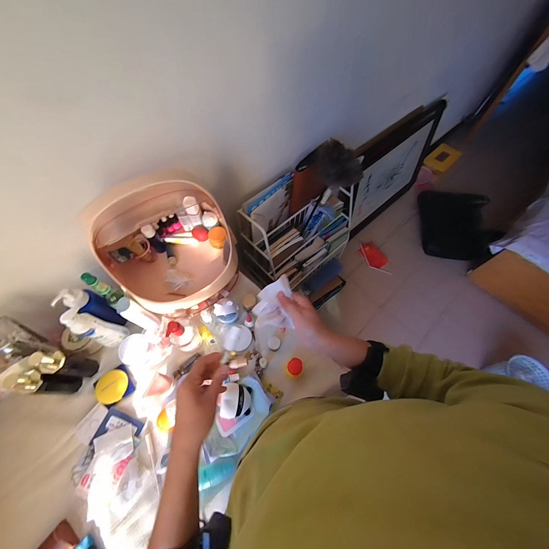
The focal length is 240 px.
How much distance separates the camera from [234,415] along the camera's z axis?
1.897 feet

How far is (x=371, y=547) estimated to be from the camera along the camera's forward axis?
0.579 feet

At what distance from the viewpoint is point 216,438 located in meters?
0.57

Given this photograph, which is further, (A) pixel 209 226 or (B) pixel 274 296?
(A) pixel 209 226

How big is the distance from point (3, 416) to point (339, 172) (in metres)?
1.14

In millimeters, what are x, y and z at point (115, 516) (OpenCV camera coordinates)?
(-340, 519, 518)

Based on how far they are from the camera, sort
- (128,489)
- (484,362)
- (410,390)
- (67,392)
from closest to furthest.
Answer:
(410,390) < (128,489) < (67,392) < (484,362)

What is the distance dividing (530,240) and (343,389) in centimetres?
154.1

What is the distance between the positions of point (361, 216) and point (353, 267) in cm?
36.0

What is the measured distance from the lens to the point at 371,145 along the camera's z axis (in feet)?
4.11

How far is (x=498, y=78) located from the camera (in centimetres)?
182.5

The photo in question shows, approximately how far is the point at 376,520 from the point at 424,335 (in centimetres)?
157.5

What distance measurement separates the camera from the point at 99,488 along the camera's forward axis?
0.54 m

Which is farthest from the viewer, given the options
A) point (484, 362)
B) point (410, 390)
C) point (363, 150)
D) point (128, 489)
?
point (484, 362)

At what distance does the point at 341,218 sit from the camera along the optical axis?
1.17 m

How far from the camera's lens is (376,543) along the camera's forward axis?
0.18 meters

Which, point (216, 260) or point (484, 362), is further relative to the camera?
point (484, 362)

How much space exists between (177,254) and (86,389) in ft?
1.40

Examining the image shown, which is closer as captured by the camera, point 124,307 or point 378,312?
point 124,307

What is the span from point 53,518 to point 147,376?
314 millimetres

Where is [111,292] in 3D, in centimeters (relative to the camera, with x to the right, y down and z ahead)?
(-41.2, 4.5, 61.1)

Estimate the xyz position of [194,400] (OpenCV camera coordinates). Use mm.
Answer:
(-116, 182, 350)

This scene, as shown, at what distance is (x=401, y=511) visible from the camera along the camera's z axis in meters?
0.19
